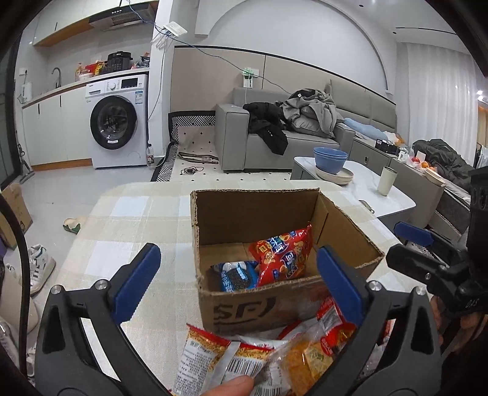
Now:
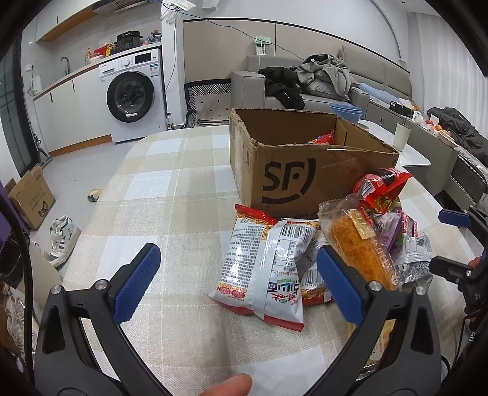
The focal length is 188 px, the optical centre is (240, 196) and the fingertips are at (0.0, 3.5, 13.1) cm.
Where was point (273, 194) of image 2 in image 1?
[225, 320]
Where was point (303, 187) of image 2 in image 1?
[261, 313]
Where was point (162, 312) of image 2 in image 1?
out of view
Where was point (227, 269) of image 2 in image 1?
[178, 384]
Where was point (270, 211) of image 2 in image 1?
[224, 330]
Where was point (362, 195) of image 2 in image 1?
[325, 329]
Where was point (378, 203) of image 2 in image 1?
[343, 334]
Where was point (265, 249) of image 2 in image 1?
[211, 381]
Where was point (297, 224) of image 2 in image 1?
[247, 357]
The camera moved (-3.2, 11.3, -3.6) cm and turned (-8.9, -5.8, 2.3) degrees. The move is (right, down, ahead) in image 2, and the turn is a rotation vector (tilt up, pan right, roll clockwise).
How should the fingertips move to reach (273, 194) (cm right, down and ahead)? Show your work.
Same point in image 1: (225, 320)
Lens distortion: too large to triangulate
Depth by eye ≈ 23.7 cm
Right of the camera = (x - centre x) * depth / focal length = (273 - 240) * 23.7 / 188 = 4.2 cm
Down from the camera = (y - centre y) * depth / focal length = (194 - 196) * 23.7 / 188 = -0.3 cm
From the fingertips = (right, down, depth) - fingertips = (4.2, -0.3, 23.7) - (0.0, 3.5, 13.1) = (4.2, -3.8, 10.6) cm
Between the fingers? no
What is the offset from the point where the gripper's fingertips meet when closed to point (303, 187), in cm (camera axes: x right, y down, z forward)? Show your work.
Same point in image 1: (261, 313)
Lens distortion: too large to triangulate
Depth by eye ≈ 23.5 cm
Right of the camera ≈ 8.2 cm
Down from the camera ≈ -1.2 cm
From the fingertips = (right, down, depth) - fingertips = (8.2, -1.2, 23.5) - (0.0, 3.5, 13.1) = (8.2, -4.7, 10.4) cm
Between the fingers? no
